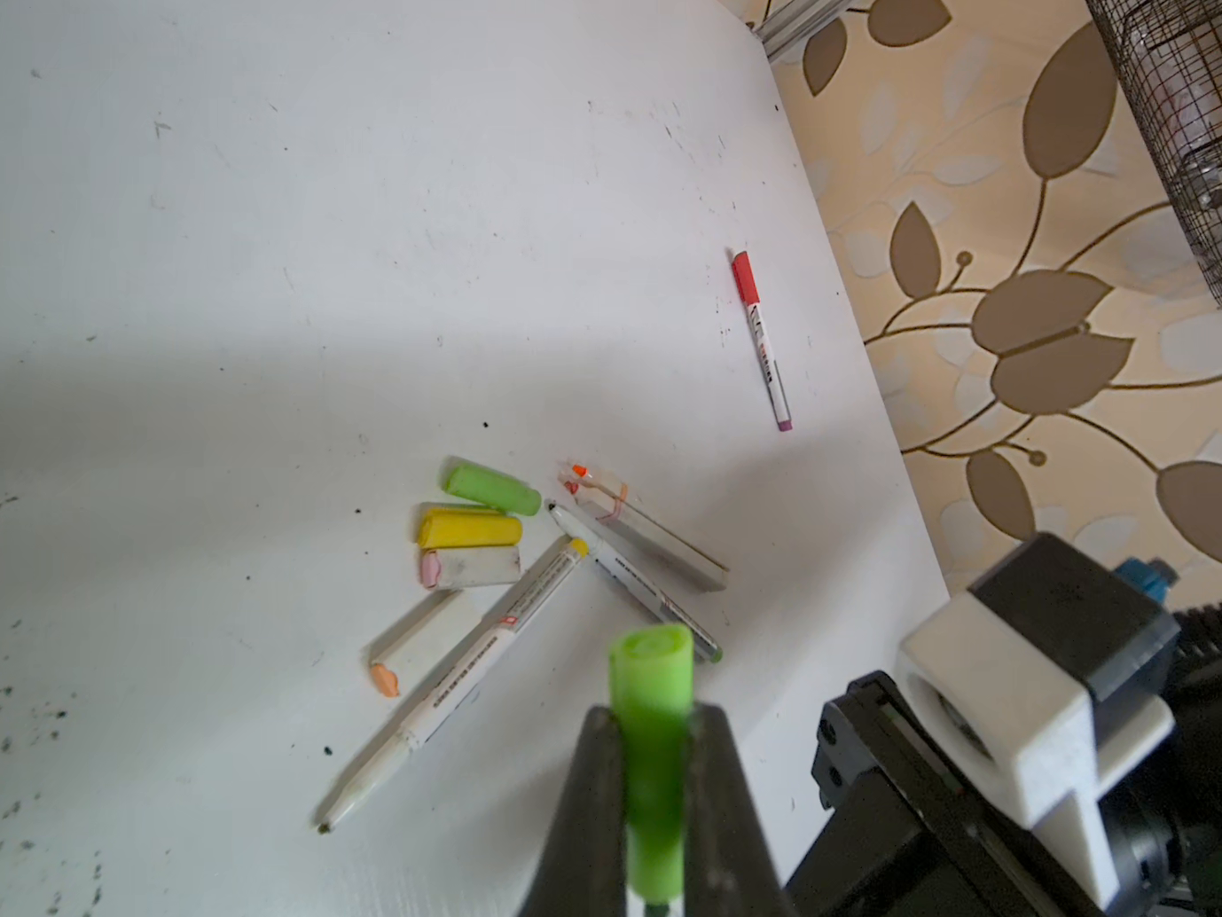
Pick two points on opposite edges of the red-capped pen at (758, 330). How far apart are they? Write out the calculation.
Physical size ≈ 14.0 cm
Opposite edges: (737, 253), (785, 430)
Size in pixels = sqrt((785 - 737)^2 + (430 - 253)^2) = 183 px
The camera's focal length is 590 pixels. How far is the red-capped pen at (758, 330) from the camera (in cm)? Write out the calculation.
Distance from the camera = focal length * physical size / size in pixels = 590 * 14.0 / 183 = 45.1 cm
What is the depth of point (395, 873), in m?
0.182
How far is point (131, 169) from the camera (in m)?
0.183
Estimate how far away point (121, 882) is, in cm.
13.9
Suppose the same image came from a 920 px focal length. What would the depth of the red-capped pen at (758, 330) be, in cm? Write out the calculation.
Distance from the camera = focal length * physical size / size in pixels = 920 * 14.0 / 183 = 70.4 cm
